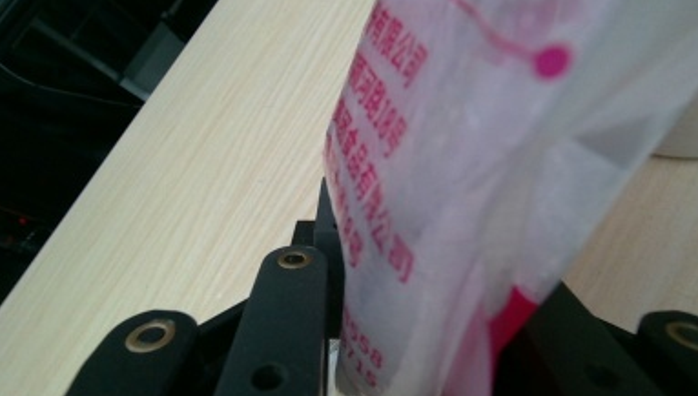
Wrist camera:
1. Identify whichever of the point at (429,156) and the point at (223,190) lies farther from the camera.
the point at (223,190)
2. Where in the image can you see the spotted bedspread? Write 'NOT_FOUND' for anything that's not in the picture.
NOT_FOUND
